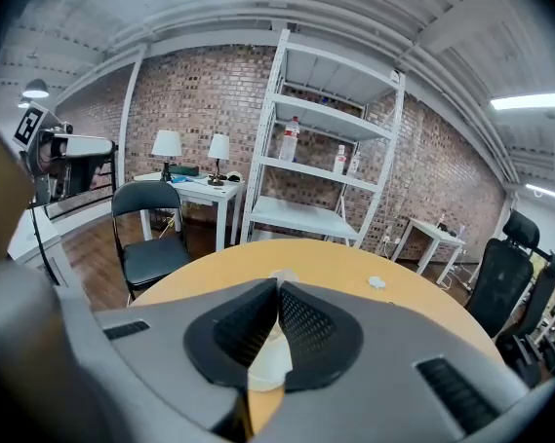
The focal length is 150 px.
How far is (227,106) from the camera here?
4.038 ft

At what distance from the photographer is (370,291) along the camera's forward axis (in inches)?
13.76

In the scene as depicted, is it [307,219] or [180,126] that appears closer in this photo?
[307,219]

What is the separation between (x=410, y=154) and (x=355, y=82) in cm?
112.5

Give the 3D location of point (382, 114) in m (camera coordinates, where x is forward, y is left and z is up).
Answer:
(1.127, -1.135, 1.136)

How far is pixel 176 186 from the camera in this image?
85.1 centimetres

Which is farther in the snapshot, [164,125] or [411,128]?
[164,125]

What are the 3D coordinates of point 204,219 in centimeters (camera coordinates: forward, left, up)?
(172.3, 90.2, 1.4)

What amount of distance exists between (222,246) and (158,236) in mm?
980

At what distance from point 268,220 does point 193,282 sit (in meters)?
0.75

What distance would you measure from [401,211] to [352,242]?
76.4 centimetres

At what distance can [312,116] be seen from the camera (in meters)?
0.86

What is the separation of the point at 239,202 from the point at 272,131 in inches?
30.67

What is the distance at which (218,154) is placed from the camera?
89.5cm

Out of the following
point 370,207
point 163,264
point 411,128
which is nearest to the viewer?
point 163,264

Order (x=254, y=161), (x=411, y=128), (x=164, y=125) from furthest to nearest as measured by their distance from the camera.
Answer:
(x=164, y=125) > (x=411, y=128) > (x=254, y=161)

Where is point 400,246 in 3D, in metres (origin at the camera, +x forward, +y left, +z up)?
(1.675, -1.692, -0.385)

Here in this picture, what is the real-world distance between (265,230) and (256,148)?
3.578 feet

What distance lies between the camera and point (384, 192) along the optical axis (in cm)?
146.3

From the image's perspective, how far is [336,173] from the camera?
0.87 m

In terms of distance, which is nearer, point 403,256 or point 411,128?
point 411,128

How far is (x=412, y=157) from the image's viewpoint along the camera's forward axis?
126.2cm

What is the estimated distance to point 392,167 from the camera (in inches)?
52.94
